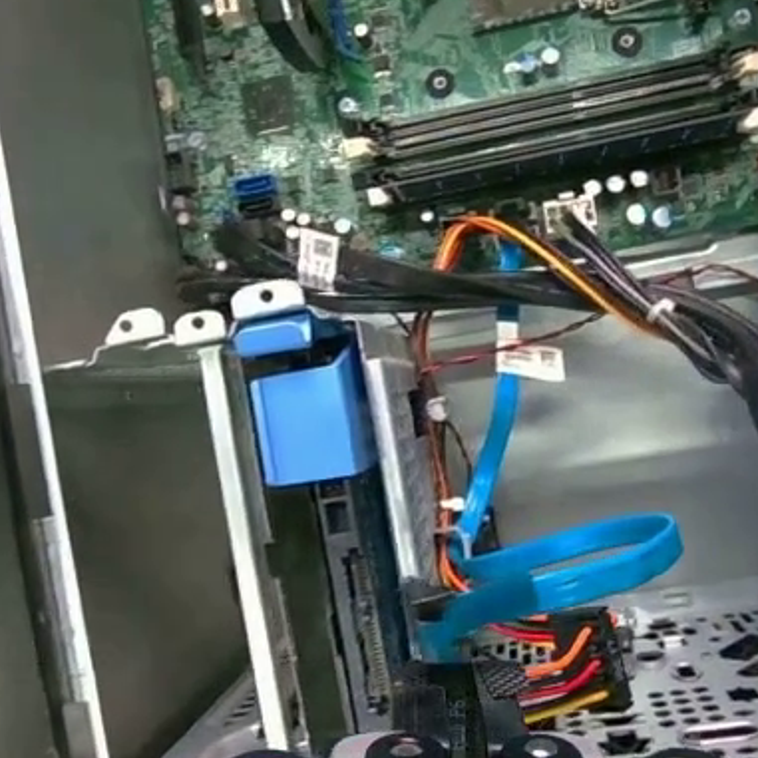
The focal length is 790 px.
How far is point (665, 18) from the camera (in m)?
0.31
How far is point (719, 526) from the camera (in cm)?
32.6
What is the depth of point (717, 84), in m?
0.30
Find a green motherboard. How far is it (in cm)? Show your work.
Location: (464, 20)
Endpoints: (157, 89), (743, 66)
Size in pixels = √((743 − 157)² + (89 − 66)²) = 586 px
Real size ≈ 23.4 cm
Depth = focal length × real size ÷ size in pixels = 790 × 23.4 ÷ 586 = 31.5 cm
